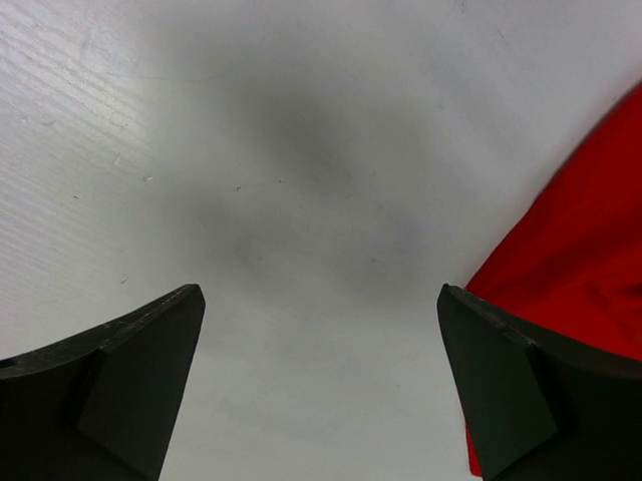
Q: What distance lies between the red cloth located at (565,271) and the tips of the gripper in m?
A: 0.124 m.
